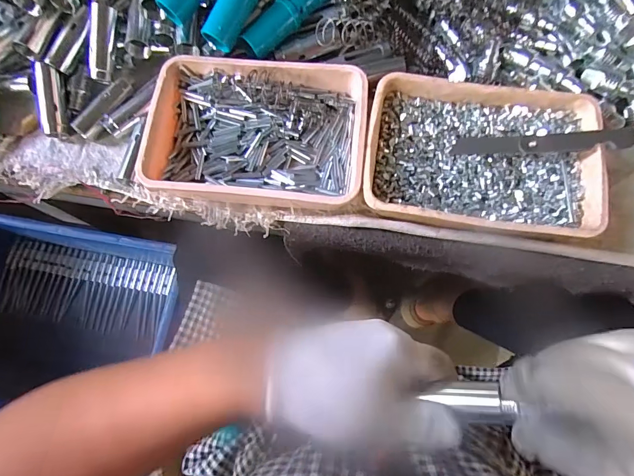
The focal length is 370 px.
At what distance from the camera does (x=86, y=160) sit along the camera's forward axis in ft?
1.226

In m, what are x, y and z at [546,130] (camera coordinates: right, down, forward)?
(0.218, -0.102, 0.350)

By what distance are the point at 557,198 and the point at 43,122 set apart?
492 millimetres

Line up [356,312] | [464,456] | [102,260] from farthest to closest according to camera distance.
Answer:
1. [356,312]
2. [102,260]
3. [464,456]

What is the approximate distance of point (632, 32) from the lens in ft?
1.090

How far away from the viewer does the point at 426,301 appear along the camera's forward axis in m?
0.827

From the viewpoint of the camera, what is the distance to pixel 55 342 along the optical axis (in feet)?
2.150

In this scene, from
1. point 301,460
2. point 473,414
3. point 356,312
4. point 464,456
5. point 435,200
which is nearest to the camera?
point 473,414

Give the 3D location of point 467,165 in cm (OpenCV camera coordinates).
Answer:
(14.0, -6.7, 34.3)

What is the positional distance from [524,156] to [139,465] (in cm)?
39.5

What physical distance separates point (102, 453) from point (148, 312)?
0.457 meters

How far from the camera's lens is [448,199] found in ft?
1.108

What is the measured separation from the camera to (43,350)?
657mm

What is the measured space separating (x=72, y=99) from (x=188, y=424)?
348 mm

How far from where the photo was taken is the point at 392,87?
1.140 ft

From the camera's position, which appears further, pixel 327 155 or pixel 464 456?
pixel 327 155

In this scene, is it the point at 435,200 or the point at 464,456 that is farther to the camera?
the point at 435,200

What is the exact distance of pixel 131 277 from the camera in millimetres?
647

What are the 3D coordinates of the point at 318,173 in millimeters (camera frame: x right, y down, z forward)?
(1, -62, 355)

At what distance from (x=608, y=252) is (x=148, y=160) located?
42.5 centimetres

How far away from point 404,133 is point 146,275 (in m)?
0.511

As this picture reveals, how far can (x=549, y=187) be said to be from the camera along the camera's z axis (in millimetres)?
333
